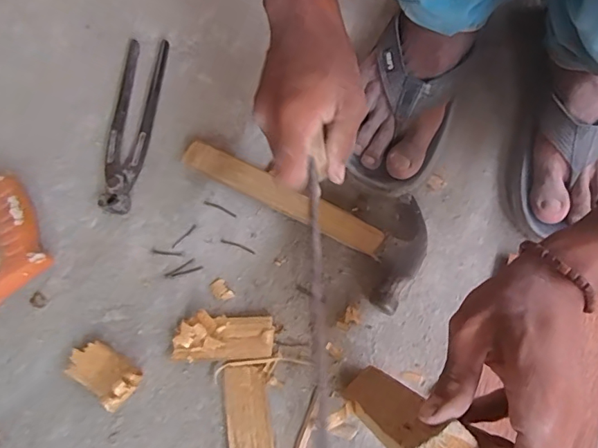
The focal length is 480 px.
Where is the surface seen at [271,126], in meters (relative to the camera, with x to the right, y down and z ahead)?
(-0.017, -0.066, 0.329)

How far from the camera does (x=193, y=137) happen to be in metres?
0.507

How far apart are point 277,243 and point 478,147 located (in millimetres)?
217

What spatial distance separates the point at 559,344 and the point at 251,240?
0.952 feet

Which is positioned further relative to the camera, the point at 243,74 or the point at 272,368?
the point at 243,74

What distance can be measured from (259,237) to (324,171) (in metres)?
0.142

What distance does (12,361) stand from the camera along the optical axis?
1.497 feet

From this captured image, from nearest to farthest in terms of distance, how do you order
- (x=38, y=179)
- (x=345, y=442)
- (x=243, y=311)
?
(x=345, y=442) → (x=243, y=311) → (x=38, y=179)

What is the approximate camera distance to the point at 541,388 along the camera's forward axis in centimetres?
22.3

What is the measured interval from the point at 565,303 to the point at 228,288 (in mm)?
287

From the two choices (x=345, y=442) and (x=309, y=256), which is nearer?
(x=345, y=442)

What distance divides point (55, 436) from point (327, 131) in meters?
0.341

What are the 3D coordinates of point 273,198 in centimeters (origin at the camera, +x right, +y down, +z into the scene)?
(-2.2, -2.4, 44.9)

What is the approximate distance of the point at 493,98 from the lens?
18.40 inches

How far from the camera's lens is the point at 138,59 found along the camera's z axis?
539 millimetres

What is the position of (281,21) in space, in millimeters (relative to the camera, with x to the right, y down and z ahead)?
(-12, -146, 349)

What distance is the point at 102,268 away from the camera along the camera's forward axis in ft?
1.546

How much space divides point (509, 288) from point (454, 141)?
235 mm

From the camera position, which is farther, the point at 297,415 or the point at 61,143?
the point at 61,143

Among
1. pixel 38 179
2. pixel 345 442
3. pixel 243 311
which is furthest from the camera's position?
pixel 38 179

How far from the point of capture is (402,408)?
0.295 metres

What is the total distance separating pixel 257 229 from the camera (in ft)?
1.526

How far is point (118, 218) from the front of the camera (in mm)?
485
